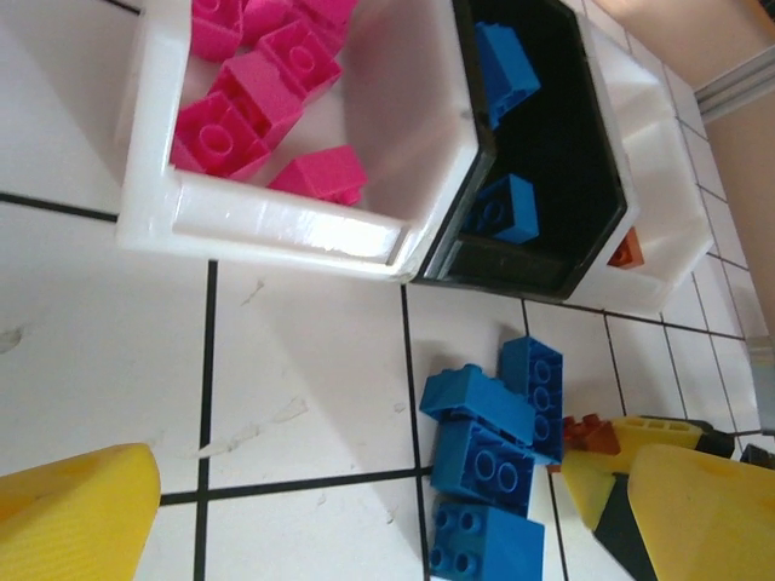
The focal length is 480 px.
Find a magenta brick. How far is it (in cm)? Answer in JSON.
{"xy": [329, 176], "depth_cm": 20.1}
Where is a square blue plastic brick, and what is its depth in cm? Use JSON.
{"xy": [486, 544], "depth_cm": 19.8}
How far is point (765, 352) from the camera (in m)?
0.530
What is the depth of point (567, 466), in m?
0.265
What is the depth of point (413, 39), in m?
0.218
